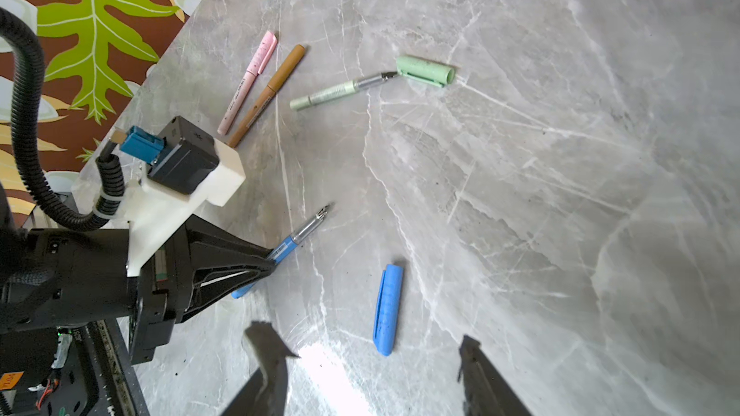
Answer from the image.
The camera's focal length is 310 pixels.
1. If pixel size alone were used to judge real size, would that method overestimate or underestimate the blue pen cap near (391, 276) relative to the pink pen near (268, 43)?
overestimate
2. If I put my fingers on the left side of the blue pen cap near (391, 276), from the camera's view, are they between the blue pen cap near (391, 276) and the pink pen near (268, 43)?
yes
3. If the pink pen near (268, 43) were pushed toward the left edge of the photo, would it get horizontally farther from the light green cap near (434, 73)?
yes
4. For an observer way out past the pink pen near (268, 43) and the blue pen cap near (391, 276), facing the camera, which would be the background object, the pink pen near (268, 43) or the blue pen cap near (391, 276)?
the blue pen cap
